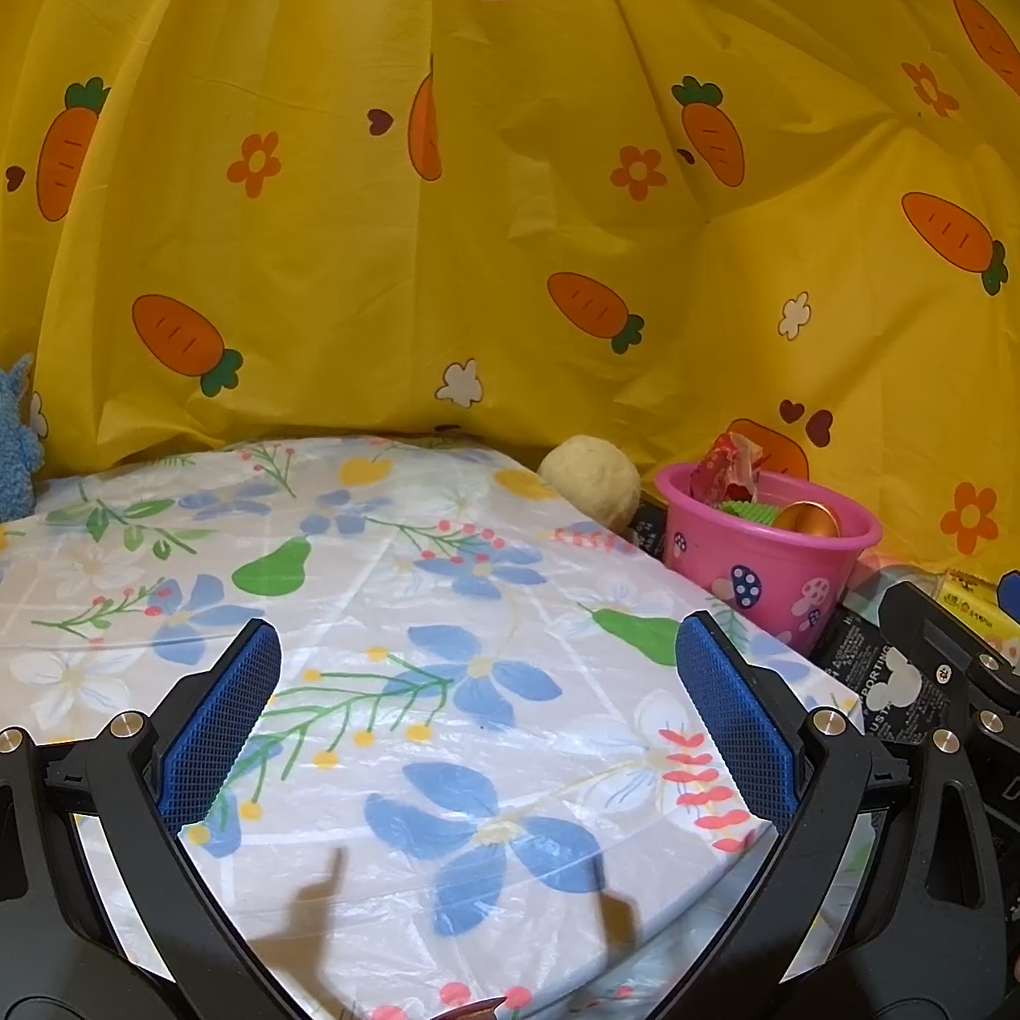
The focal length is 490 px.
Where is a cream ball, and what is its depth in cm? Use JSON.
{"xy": [588, 481], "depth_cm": 60.0}
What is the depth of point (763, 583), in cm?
34.7
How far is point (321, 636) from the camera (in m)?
0.298
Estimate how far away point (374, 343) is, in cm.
52.7
